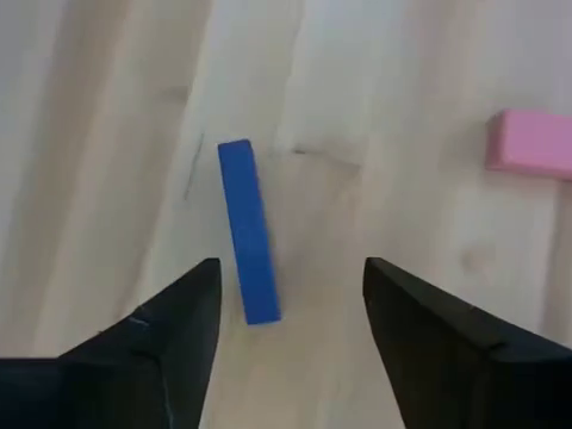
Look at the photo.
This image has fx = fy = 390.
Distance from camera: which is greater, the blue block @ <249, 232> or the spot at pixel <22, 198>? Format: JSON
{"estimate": "spot at pixel <22, 198>"}

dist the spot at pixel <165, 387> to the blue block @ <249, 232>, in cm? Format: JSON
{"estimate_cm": 10}

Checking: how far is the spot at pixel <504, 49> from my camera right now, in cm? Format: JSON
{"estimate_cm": 19}

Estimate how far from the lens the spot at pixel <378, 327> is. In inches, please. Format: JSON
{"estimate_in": 4}

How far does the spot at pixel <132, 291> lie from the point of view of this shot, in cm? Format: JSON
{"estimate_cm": 18}

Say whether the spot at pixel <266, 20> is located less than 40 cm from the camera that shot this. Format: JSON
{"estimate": true}

